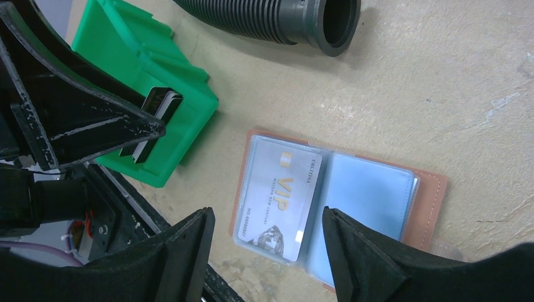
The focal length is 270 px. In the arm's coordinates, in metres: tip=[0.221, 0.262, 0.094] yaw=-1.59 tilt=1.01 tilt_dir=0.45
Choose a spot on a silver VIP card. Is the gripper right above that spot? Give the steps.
Silver VIP card: pixel (283, 163)
Going straight down, the gripper lands at: (321, 193)
Offset right in the picture ≈ -0.029 m
Offset up in the picture ≈ 0.022 m
Picture right, in the arm's axes = (cos(yaw), sin(yaw)) = (cos(-1.59), sin(-1.59)) = (-0.019, -1.000)
Picture up, in the arm's axes = (-sin(yaw), cos(yaw)) = (1.000, -0.019)
Move = offset right × picture right + offset up × picture up = -0.029 × (-0.019, -1.000) + 0.022 × (1.000, -0.019) = (0.023, 0.029) m
Target = tip + move = (0.221, 0.262) + (0.023, 0.029) = (0.244, 0.291) m
Length of the move = √(0.023² + 0.029²) = 0.037 m
Lined up (within 0.02 m)? 0.037 ≥ 0.02, so no
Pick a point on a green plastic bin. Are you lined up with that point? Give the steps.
Green plastic bin: pixel (117, 25)
Going straight down, the gripper lands at: (321, 193)
Offset right in the picture ≈ -0.181 m
Offset up in the picture ≈ 0.156 m
Picture right, in the arm's axes = (cos(yaw), sin(yaw)) = (cos(-1.59), sin(-1.59)) = (-0.019, -1.000)
Picture up, in the arm's axes = (-sin(yaw), cos(yaw)) = (1.000, -0.019)
Move = offset right × picture right + offset up × picture up = -0.181 × (-0.019, -1.000) + 0.156 × (1.000, -0.019) = (0.159, 0.178) m
Target = tip + move = (0.221, 0.262) + (0.159, 0.178) = (0.380, 0.440) m
Length of the move = √(0.159² + 0.178²) = 0.239 m
Lined up (within 0.02 m)? 0.239 ≥ 0.02, so no
